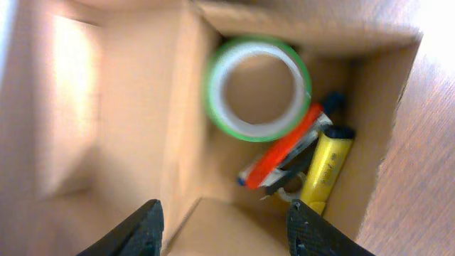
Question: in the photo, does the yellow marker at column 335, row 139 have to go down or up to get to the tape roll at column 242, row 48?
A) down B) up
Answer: B)

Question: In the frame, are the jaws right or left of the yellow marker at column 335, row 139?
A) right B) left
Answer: B)

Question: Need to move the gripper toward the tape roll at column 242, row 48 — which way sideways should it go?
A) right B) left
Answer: A)

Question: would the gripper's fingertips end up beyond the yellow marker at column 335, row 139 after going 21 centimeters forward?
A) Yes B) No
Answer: A)

